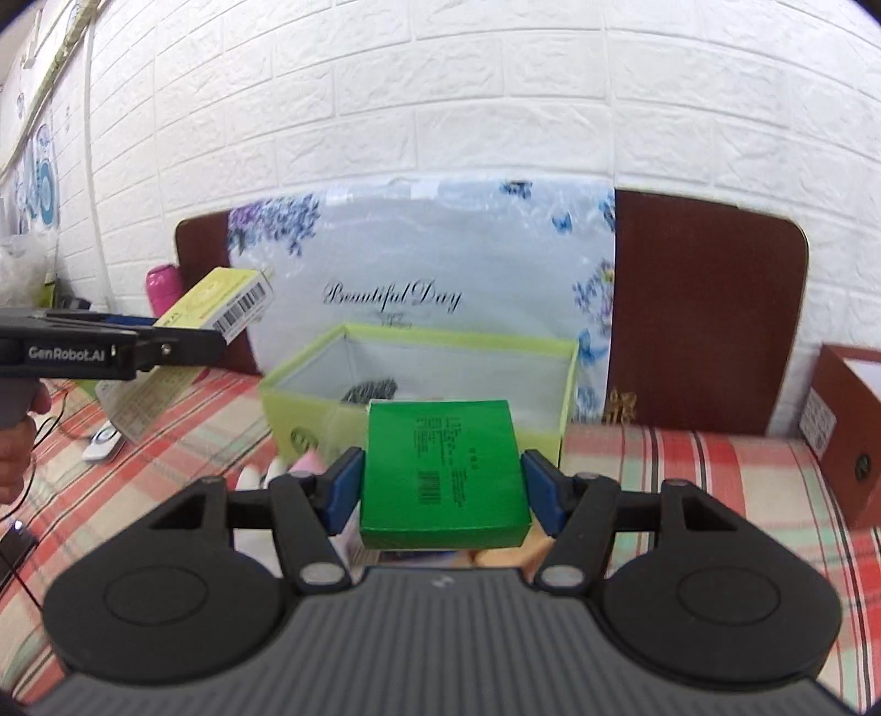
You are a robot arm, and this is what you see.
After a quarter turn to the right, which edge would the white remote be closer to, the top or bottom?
top
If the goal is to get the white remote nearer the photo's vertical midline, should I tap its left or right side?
left
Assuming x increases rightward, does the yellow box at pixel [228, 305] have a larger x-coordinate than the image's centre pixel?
no
